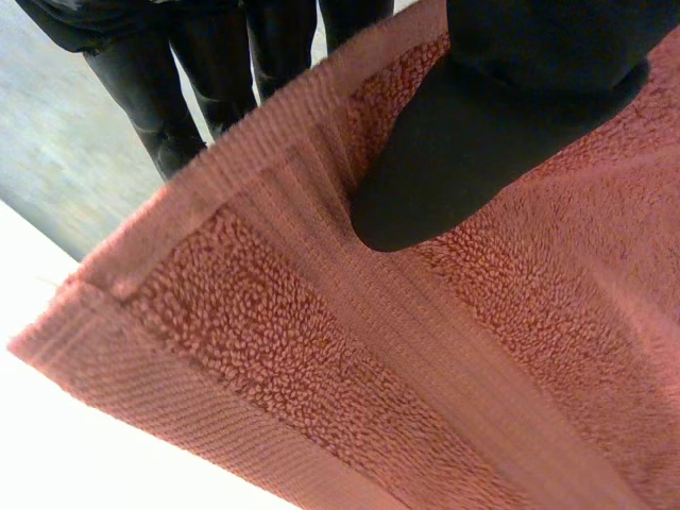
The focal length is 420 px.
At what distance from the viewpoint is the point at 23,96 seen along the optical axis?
63.9 centimetres

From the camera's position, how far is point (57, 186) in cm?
67.5

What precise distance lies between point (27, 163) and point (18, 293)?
21.2 centimetres

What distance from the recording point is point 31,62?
2.063 ft

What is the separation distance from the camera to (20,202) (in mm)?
672

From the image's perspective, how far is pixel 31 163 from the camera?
0.66 m

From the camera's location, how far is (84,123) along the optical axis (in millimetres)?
669

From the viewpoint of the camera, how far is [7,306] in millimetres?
594

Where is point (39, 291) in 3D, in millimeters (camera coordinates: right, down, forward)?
(-462, 51, 634)

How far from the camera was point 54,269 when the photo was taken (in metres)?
0.67

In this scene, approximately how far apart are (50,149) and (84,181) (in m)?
0.07

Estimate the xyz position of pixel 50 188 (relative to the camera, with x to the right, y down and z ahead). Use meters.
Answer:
(-0.474, -0.114, 0.675)
